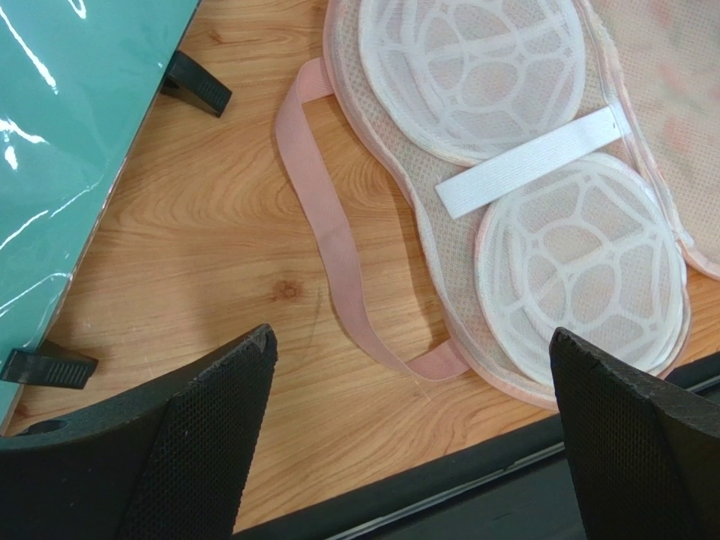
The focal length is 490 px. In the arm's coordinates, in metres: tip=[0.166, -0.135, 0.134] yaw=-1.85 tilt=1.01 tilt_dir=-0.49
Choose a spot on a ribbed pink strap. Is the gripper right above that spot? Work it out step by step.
Ribbed pink strap: at (442, 364)
Going straight down, the gripper lands at: (340, 330)
Error right in the image ≈ 0.062 m
Error up in the image ≈ -0.020 m
Image right, in the arm's axes = (cos(yaw), sin(yaw)) = (cos(-1.85), sin(-1.85)) = (-0.276, -0.961)
Image up, in the arm's axes = (-sin(yaw), cos(yaw)) = (0.961, -0.276)
Move = error right · image right + error up · image up = 0.062 · (-0.276, -0.961) + (-0.020) · (0.961, -0.276) = (-0.036, -0.054) m
New position = tip + move = (0.166, -0.135) + (-0.036, -0.054) = (0.130, -0.189) m
Distance to move = √((-0.036)² + (-0.054)²) = 0.065 m
Lined up (within 0.02 m)? 0.065 ≥ 0.02, so no
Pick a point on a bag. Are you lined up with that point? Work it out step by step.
Bag: at (585, 132)
Going straight down, the gripper lands at: (340, 330)
Error right in the image ≈ 0.151 m
Error up in the image ≈ 0.127 m
Image right, in the arm's axes = (cos(yaw), sin(yaw)) = (cos(-1.85), sin(-1.85)) = (-0.276, -0.961)
Image up, in the arm's axes = (-sin(yaw), cos(yaw)) = (0.961, -0.276)
Move = error right · image right + error up · image up = 0.151 · (-0.276, -0.961) + 0.127 · (0.961, -0.276) = (0.080, -0.180) m
New position = tip + move = (0.166, -0.135) + (0.080, -0.180) = (0.246, -0.315) m
Distance to move = √(0.080² + (-0.180)²) = 0.197 m
Lined up (within 0.02 m)? 0.197 ≥ 0.02, so no
